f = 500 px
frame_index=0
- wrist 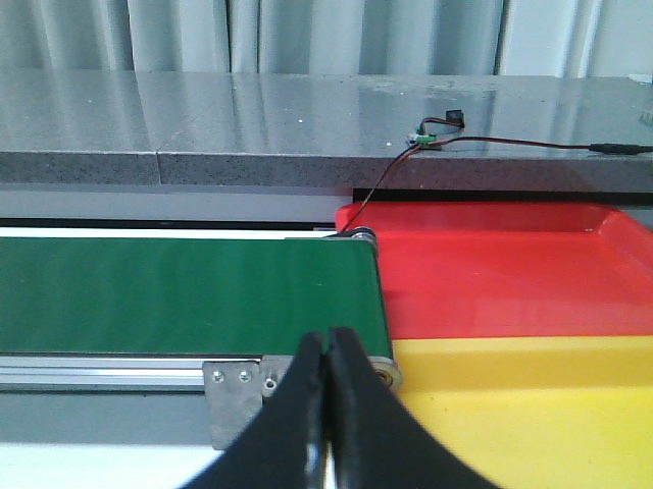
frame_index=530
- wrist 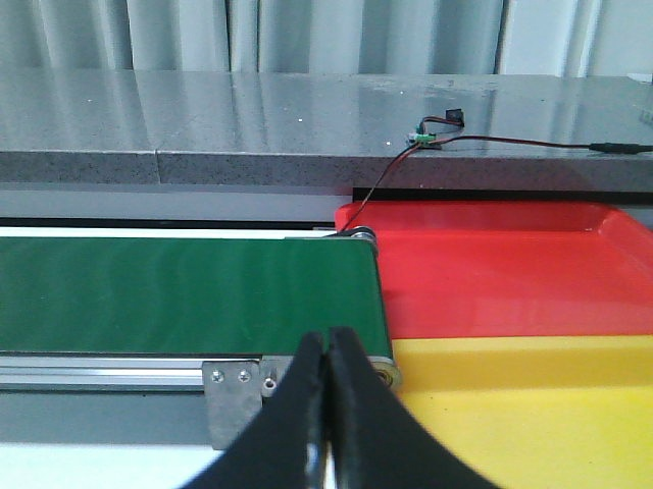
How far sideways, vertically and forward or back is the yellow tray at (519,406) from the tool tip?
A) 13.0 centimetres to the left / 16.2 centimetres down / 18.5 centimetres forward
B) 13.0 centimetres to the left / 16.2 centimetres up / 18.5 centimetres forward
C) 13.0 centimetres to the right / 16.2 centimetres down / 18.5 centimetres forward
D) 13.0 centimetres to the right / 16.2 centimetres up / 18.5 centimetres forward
C
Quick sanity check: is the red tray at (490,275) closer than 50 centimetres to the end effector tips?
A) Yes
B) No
A
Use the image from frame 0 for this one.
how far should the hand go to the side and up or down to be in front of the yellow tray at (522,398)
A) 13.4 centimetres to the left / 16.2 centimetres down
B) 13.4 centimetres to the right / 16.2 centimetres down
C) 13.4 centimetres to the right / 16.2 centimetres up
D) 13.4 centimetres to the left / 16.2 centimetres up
B
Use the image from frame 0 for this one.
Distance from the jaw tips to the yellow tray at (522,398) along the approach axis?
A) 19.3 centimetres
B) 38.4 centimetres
A
